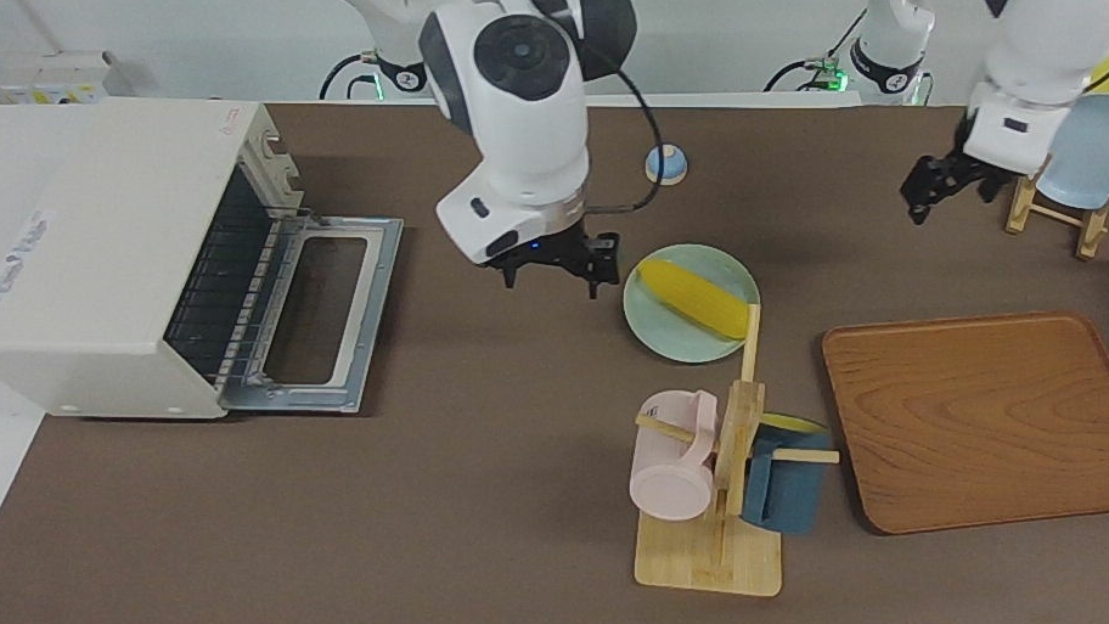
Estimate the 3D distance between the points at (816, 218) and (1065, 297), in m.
0.358
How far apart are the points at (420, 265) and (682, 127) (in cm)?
47.0
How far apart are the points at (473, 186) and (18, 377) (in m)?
0.565
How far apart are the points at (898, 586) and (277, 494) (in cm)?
70.7
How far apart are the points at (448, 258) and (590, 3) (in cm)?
55.7
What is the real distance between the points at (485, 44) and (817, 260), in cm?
67.5
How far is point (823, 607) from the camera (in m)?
0.800
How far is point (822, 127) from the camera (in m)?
1.225
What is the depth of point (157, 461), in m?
0.883
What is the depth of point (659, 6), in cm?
183.1
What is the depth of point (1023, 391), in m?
0.950
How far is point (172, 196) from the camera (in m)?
0.855
